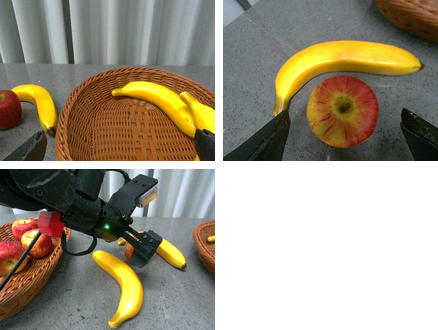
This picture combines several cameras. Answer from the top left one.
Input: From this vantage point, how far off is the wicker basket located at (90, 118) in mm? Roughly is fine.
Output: 333 mm
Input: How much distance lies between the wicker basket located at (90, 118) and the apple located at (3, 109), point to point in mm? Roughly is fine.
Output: 152 mm
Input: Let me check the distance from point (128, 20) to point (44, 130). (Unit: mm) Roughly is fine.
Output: 433 mm
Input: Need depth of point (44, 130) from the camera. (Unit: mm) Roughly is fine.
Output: 323 mm
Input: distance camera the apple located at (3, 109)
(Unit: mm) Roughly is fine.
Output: 304 mm
